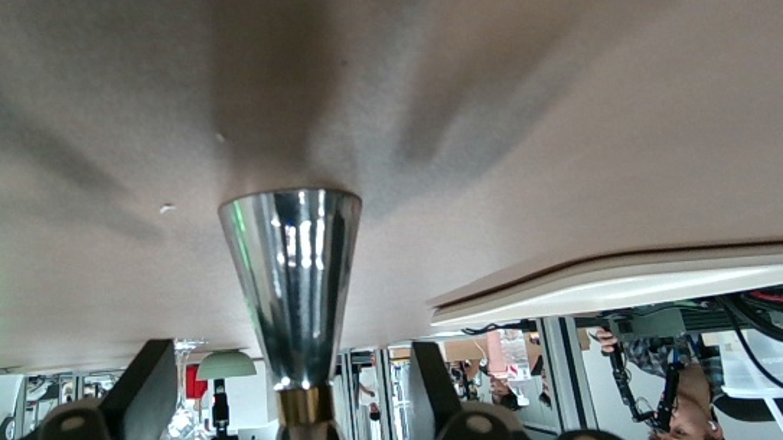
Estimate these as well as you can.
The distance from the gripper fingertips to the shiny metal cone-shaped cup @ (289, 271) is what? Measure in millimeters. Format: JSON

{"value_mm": 44}

